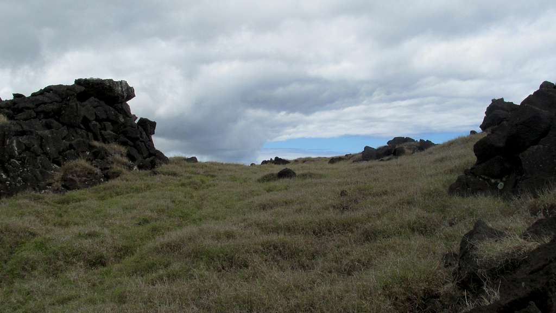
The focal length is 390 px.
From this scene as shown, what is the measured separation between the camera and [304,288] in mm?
6754

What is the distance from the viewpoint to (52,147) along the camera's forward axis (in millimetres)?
20062

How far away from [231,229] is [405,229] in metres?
4.66

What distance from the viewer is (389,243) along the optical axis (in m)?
8.34

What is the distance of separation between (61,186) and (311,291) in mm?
16486

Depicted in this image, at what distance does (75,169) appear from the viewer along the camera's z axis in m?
20.1

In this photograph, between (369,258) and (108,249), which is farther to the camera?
(108,249)

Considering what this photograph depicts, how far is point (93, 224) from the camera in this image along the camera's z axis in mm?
13078

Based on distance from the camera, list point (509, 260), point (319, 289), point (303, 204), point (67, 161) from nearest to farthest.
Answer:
1. point (509, 260)
2. point (319, 289)
3. point (303, 204)
4. point (67, 161)

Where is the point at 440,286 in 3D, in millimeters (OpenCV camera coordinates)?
(2344, 1875, 5586)

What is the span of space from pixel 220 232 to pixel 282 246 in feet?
7.17

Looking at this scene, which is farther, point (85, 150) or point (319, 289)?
point (85, 150)

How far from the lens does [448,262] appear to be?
20.1ft

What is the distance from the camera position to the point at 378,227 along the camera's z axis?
9.52m

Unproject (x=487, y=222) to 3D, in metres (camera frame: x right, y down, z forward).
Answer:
(4.31, 1.36, 7.96)

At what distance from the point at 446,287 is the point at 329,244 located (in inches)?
154

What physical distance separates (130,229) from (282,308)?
27.1 ft

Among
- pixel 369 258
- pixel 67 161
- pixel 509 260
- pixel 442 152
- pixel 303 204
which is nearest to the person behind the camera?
pixel 509 260

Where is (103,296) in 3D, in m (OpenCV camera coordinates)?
(-3.54, 2.83, 7.86)

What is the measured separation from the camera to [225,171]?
1086 inches

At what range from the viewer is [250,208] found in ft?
47.6

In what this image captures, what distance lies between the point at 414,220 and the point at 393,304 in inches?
174
